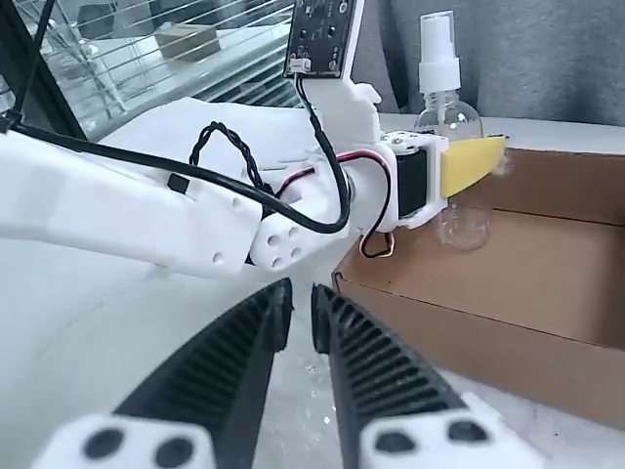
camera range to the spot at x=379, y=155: 0.212 m
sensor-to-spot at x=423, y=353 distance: 0.232 m
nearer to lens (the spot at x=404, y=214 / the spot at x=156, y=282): the spot at x=404, y=214
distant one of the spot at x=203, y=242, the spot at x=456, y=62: the spot at x=456, y=62
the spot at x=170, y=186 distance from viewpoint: 0.161 m
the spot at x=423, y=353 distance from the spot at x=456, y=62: 0.159 m
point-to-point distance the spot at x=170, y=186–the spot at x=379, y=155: 0.099 m
